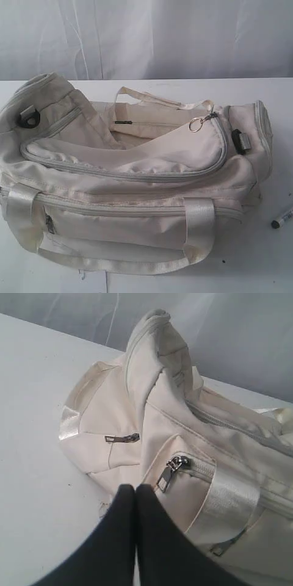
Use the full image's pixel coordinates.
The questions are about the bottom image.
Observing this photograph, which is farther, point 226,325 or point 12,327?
point 226,325

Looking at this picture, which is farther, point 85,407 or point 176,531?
point 85,407

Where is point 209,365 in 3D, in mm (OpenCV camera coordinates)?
(167, -197, 808)

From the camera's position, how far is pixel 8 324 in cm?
59.7

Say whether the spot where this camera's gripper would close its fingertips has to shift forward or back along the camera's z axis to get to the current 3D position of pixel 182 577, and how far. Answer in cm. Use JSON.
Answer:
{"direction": "back", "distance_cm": 5.8}

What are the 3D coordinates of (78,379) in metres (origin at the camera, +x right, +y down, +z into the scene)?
(-0.120, -0.106, 0.519)

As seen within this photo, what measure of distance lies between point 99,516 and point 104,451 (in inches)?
2.52

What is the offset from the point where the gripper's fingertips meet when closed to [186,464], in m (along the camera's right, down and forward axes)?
(0.032, -0.010, 0.088)

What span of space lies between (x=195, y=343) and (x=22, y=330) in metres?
0.41

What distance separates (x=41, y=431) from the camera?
36.4 cm

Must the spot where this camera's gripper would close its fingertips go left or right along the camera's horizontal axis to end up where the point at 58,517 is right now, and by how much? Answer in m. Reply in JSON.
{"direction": "left", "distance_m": 0.076}

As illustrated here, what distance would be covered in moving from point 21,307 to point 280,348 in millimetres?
652

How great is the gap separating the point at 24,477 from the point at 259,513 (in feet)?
0.71

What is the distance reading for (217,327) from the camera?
743 millimetres

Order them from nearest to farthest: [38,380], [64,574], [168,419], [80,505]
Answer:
1. [64,574]
2. [168,419]
3. [80,505]
4. [38,380]

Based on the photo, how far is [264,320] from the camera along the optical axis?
0.75m

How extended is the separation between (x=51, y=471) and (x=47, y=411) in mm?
117

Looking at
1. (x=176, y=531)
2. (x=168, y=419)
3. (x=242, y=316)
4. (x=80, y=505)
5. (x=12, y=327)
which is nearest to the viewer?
(x=176, y=531)

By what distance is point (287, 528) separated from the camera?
0.771 ft

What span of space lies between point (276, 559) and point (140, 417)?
158 mm

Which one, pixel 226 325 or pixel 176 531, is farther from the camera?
pixel 226 325

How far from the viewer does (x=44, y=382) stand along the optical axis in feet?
1.51

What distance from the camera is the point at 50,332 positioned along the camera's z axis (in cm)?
64.6

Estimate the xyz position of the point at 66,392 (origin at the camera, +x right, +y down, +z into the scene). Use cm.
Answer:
(-12.6, -7.4, 46.3)

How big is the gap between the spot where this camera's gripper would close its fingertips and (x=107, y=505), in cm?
19.7

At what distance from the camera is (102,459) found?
0.956 ft

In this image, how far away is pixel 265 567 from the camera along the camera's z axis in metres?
0.26
